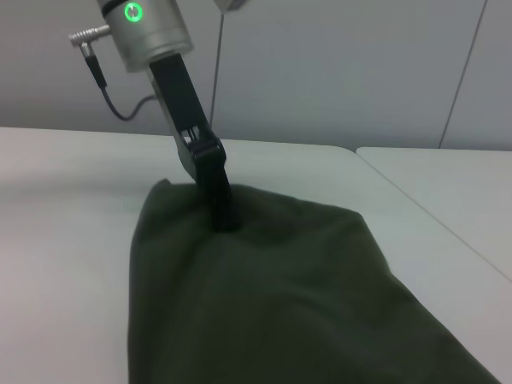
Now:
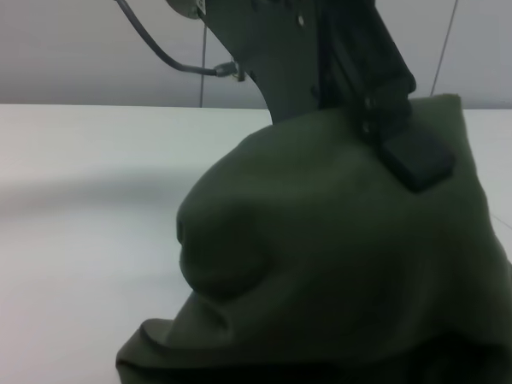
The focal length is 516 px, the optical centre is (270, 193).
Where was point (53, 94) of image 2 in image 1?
[61, 118]
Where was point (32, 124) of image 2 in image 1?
[36, 150]
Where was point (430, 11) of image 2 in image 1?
[446, 51]
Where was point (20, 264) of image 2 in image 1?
[5, 307]
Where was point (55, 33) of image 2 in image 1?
[67, 58]
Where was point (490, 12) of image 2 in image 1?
[507, 54]
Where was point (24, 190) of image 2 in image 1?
[19, 223]
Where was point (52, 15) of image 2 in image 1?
[65, 41]
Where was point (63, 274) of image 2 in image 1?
[48, 320]
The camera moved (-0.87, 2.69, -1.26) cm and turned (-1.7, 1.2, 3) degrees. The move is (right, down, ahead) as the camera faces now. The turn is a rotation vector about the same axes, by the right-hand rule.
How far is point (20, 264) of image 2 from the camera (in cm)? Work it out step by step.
Same point in image 1: (5, 307)
Lens distortion: small
With the camera's turn undone = (5, 307) rotated by (1.7, -1.2, -3) degrees = (-1, 306)
Shift in y = 306 - 264 = 42 px
Pixels from centre = 306 - 193 = 113 px
Depth = (focal length · move down - pixels from centre · move ahead) / shift = (516 · 2.69 - 113 · (-1.26)) / 42 = (1388.04 - (-142.38)) / 42 = 1530.42 / 42 = 36.4 cm
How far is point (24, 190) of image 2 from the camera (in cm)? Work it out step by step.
Same point in image 1: (19, 223)
Lens distortion: small
With the camera's turn undone = (19, 223) rotated by (1.7, -1.2, -3) degrees = (7, 221)
Shift in y = 221 - 190 = 31 px
Pixels from centre = 221 - 193 = 28 px
Depth = (focal length · move down - pixels from centre · move ahead) / shift = (516 · 2.69 - 28 · (-1.26)) / 31 = (1388.04 - (-35.28)) / 31 = 1423.32 / 31 = 45.9 cm
